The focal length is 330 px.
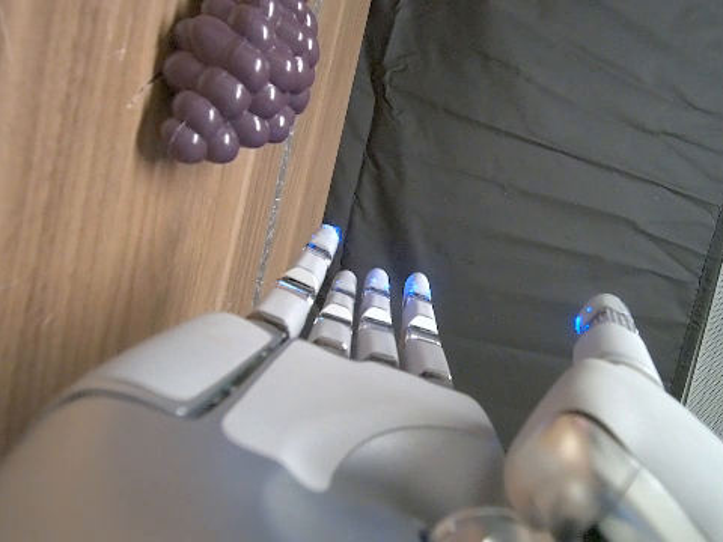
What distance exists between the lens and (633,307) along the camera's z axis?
617mm

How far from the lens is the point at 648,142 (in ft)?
1.980

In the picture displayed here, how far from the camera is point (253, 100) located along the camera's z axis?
0.605 feet

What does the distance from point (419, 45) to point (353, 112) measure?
168 mm

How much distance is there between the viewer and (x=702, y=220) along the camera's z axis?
601 mm

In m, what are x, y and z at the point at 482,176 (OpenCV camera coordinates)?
(0.237, -0.168, 0.623)

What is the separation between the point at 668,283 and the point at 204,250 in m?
0.832

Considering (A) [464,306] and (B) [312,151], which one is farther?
(A) [464,306]

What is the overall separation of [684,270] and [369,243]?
66.3cm

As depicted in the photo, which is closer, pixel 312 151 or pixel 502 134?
pixel 312 151

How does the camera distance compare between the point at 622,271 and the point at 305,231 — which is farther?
the point at 622,271

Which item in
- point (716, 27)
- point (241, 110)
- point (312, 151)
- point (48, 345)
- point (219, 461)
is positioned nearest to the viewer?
point (219, 461)

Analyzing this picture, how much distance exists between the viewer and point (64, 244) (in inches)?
6.01

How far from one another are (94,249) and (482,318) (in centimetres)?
59.7

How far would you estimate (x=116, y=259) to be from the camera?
7.12 inches

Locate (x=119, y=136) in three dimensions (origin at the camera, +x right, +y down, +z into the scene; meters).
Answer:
(-0.103, -0.054, 0.166)

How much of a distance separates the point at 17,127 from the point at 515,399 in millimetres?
726

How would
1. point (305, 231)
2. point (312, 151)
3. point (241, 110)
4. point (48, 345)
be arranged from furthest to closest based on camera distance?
point (305, 231), point (312, 151), point (241, 110), point (48, 345)

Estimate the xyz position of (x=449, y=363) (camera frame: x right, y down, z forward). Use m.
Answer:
(0.178, 0.171, 0.642)

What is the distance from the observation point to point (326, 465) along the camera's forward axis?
0.057 metres

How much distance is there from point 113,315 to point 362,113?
1.791ft

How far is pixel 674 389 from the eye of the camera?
2.031ft

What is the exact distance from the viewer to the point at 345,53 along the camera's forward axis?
52.3 cm
